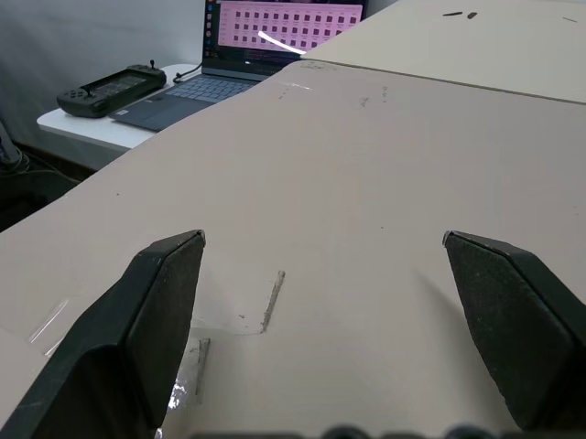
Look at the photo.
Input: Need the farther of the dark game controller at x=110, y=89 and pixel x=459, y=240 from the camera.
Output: dark game controller at x=110, y=89
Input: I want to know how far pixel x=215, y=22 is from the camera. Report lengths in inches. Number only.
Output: 28.9
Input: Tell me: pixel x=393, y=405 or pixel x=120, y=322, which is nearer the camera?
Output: pixel x=120, y=322
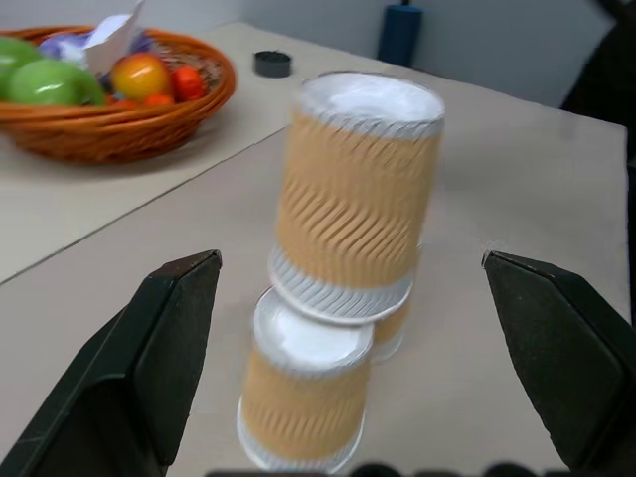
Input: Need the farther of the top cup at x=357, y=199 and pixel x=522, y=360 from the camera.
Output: top cup at x=357, y=199
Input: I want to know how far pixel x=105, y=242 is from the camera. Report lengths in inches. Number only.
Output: 11.8
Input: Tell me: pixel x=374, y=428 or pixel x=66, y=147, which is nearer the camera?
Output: pixel x=374, y=428
